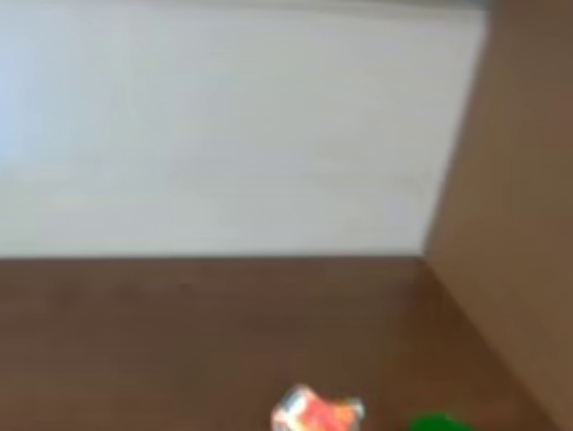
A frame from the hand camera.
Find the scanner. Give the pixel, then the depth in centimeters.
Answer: I don't see the scanner anywhere in the frame.
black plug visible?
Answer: no
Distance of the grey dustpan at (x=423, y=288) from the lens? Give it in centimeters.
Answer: I can't spot any grey dustpan.
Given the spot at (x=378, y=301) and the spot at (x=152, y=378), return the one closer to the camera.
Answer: the spot at (x=152, y=378)
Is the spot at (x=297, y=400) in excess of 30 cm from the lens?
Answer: yes
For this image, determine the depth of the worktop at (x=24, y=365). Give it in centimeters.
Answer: 73.6 cm
